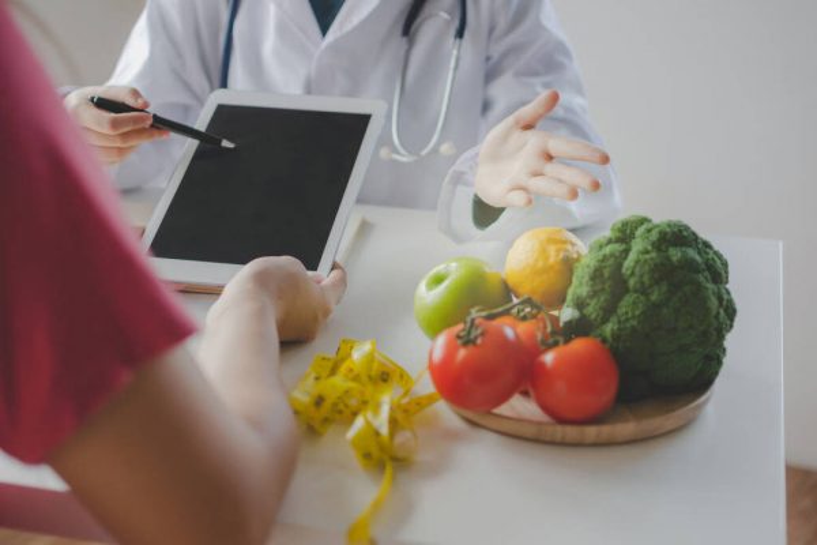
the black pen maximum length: 14.6cm
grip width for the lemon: 6.5cm
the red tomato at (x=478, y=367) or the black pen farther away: The black pen
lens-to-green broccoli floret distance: 99.5cm
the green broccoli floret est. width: 13.4cm
